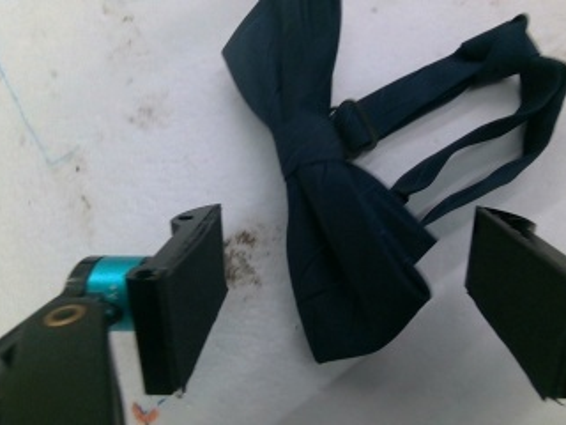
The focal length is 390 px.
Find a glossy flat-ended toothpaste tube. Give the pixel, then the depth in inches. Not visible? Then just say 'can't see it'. can't see it
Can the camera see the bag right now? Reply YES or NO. NO
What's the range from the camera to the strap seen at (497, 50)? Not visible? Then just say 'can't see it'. 5.1 inches
